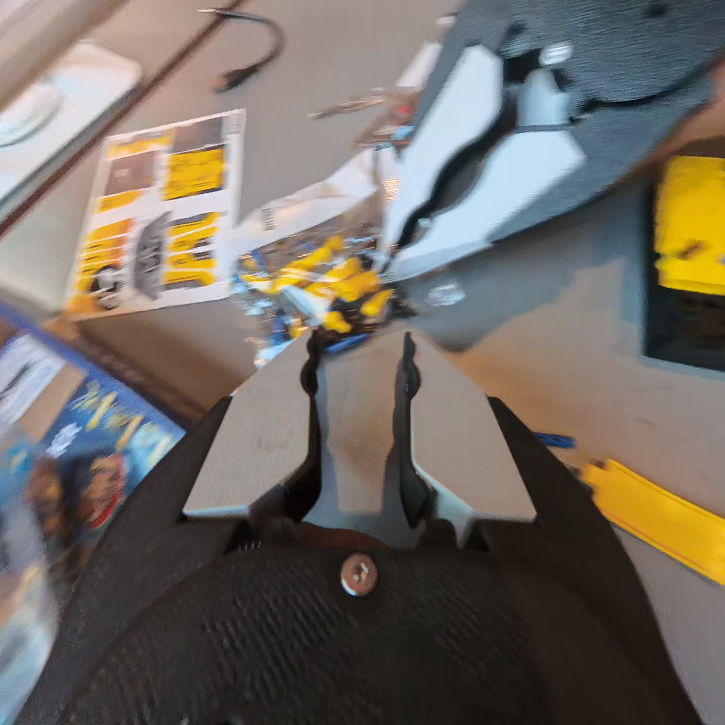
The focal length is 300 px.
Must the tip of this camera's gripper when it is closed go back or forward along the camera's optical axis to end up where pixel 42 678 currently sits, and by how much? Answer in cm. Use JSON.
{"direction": "back", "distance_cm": 11.0}

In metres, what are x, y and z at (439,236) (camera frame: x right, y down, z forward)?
(0.037, -0.061, 0.147)

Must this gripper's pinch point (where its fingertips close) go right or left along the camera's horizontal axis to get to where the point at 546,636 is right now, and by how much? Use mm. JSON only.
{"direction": "right", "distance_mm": 26}

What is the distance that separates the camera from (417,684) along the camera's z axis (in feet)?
0.130

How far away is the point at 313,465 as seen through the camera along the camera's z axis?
0.238ft

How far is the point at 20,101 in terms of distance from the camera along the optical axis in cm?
30.1

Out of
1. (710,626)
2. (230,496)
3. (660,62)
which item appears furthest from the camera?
(710,626)

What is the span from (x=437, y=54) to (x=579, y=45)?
0.055 m

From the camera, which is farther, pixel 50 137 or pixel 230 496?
pixel 50 137

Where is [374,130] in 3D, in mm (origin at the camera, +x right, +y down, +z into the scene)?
(9, -179, 235)

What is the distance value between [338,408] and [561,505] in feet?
0.392

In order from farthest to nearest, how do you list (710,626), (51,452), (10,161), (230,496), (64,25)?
(10,161) → (64,25) → (51,452) → (710,626) → (230,496)

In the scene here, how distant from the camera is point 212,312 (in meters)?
0.203

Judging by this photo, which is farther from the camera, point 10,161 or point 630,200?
point 10,161

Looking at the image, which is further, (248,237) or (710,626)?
(248,237)

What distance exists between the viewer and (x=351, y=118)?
0.797ft

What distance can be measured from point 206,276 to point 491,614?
0.233 m

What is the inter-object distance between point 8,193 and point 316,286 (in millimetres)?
325

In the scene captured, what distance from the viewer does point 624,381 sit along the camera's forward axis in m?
0.153

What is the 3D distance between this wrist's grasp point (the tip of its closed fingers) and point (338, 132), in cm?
18.9

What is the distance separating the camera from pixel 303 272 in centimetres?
17.3

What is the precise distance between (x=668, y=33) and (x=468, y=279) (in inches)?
4.28

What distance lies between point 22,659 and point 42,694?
0.109 m

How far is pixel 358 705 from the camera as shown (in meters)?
0.038

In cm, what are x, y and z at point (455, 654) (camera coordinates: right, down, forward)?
(1.3, 4.0, 4.2)

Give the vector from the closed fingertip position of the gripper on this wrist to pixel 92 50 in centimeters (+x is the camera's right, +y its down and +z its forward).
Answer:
(-28.9, -32.0, 17.4)

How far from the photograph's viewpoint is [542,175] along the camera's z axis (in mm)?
117
